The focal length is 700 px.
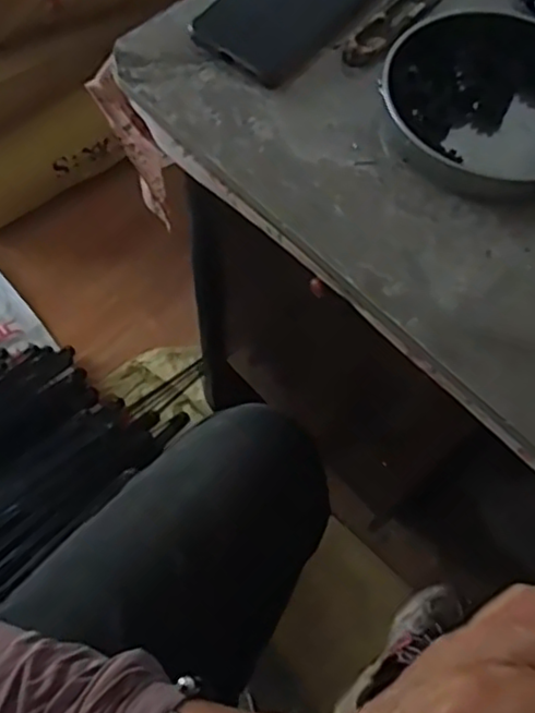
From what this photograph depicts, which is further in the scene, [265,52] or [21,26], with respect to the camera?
[21,26]

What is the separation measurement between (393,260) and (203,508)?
232mm

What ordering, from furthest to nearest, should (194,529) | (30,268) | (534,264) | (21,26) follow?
(30,268)
(21,26)
(194,529)
(534,264)

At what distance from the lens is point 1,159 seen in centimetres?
124.5

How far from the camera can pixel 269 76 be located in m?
0.467

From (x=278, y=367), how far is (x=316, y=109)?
1.833ft

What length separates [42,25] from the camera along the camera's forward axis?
1116 mm

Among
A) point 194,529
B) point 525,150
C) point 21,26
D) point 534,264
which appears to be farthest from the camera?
point 21,26

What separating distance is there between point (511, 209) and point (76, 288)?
101.0cm

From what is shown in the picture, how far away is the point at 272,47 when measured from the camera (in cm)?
47.4

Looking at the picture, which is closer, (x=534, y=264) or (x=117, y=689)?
(x=117, y=689)

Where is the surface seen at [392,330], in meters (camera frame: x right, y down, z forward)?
(0.071, -0.015, 0.403)

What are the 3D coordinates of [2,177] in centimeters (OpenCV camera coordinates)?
(-48.6, -33.0, 127.0)

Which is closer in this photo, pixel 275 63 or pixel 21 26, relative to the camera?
pixel 275 63

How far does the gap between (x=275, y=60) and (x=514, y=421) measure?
28.4cm

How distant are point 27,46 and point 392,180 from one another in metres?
0.912

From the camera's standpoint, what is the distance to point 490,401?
0.382 meters

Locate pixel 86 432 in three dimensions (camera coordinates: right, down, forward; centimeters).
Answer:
(-26.7, 11.2, 103.2)

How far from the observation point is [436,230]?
0.425 metres

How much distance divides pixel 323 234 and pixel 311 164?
0.054 metres

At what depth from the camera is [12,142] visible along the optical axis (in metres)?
1.231

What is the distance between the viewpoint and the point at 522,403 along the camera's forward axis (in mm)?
381

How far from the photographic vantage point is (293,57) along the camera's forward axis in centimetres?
47.6
